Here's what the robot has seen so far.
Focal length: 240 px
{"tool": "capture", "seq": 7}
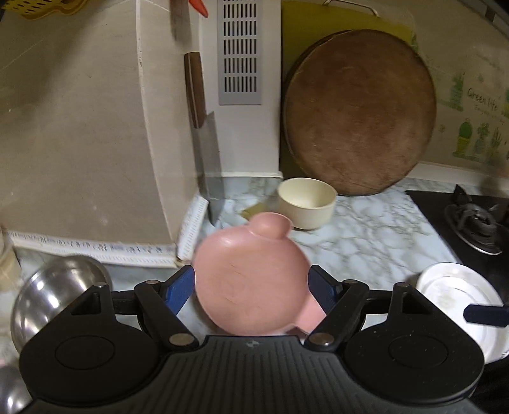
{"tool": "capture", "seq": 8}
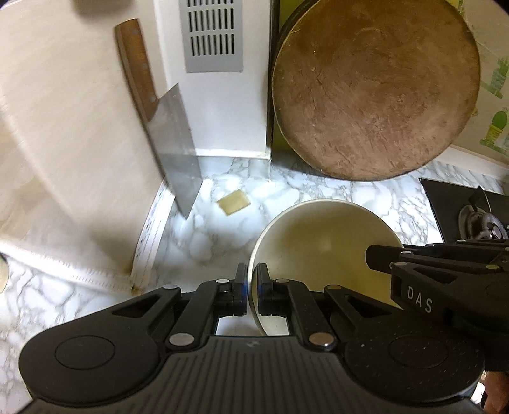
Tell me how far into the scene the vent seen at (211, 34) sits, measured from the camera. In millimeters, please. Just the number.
232
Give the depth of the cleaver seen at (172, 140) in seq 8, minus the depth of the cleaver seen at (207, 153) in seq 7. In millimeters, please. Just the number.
-82
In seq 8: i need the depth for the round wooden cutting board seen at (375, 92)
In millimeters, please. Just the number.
267
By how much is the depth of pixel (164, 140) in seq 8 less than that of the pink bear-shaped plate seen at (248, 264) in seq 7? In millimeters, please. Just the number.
72
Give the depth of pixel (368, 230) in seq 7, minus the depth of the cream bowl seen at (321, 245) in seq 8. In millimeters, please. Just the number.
223
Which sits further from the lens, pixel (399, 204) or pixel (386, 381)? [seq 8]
pixel (399, 204)
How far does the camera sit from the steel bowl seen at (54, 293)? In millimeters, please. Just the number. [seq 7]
246
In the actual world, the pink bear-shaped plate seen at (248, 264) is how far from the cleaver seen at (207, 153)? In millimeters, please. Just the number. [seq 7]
186
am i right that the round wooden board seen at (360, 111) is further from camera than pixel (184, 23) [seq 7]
yes
